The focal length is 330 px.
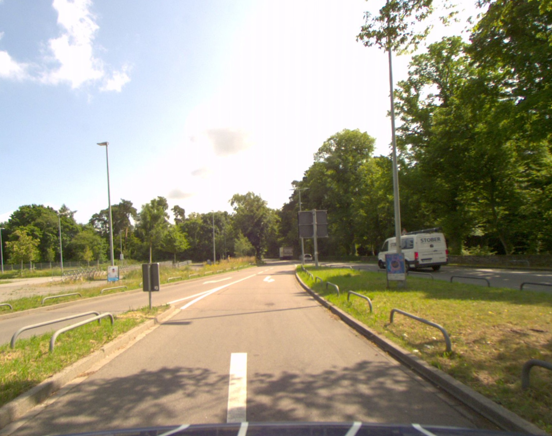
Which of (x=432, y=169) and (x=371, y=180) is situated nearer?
(x=432, y=169)

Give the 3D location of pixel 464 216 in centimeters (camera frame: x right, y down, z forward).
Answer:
(1543, 5, 2959)

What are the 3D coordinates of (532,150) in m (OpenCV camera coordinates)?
(19.03, -4.88, 27.82)

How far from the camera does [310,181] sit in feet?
215

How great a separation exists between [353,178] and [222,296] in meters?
45.1

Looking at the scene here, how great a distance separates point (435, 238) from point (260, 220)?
148ft

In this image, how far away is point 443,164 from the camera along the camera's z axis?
95.3 ft

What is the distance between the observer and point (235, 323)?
780 centimetres

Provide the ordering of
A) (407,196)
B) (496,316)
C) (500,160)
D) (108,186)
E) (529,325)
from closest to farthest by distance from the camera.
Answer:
(529,325), (496,316), (108,186), (500,160), (407,196)

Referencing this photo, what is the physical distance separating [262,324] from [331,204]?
57569 millimetres

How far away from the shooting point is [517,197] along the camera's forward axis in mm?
24994

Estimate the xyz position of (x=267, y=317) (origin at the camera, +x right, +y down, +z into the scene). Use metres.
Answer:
(-0.25, 2.63, 8.63)

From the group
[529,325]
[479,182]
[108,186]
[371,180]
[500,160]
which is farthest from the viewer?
[371,180]

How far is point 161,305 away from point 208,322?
12.7 ft

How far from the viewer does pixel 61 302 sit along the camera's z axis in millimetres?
12002

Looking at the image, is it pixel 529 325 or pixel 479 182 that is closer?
pixel 529 325

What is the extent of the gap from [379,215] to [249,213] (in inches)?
997

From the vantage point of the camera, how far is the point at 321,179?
66.2m

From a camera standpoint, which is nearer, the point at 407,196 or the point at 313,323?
the point at 313,323

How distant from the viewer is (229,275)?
90.7 ft

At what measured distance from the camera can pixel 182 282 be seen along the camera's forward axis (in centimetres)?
2014

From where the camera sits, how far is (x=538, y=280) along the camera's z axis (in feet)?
47.6

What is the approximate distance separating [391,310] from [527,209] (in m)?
21.6
